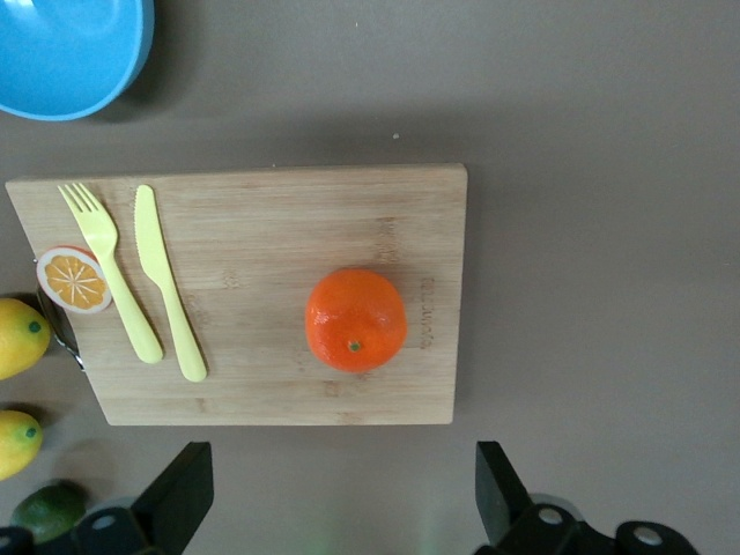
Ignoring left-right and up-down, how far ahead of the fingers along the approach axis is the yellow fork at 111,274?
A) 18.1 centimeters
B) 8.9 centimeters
A
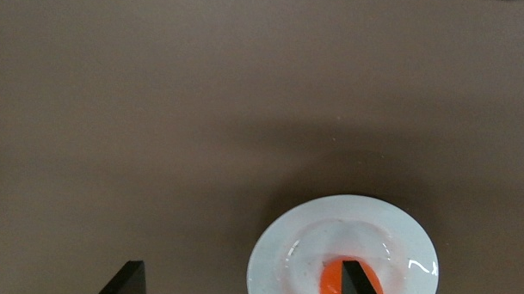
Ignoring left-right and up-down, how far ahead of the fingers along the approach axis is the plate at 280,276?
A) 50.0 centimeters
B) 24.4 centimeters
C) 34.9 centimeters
B
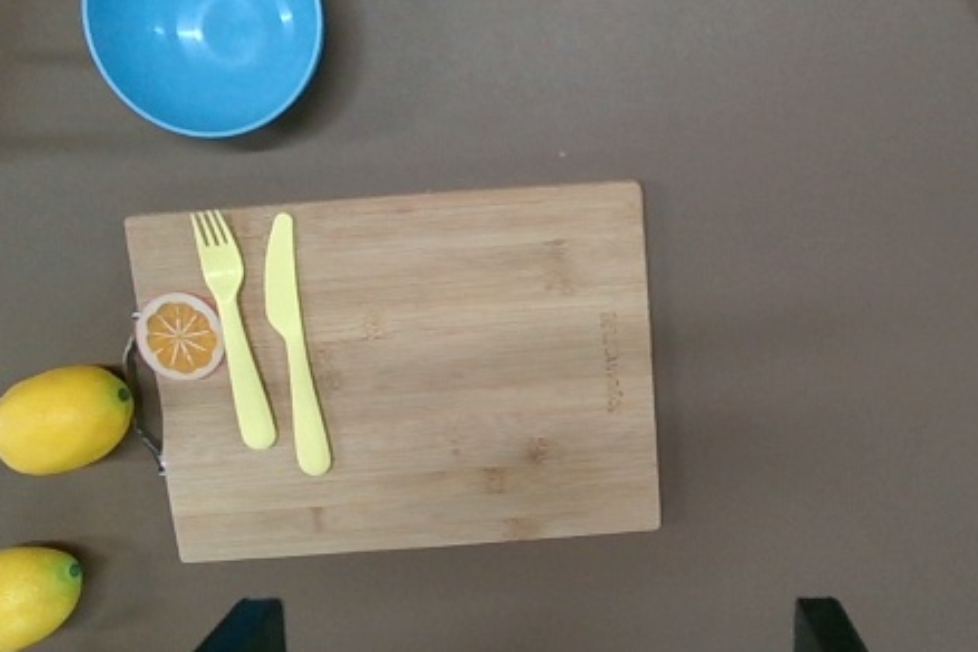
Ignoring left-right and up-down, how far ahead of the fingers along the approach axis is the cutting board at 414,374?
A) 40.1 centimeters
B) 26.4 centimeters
A
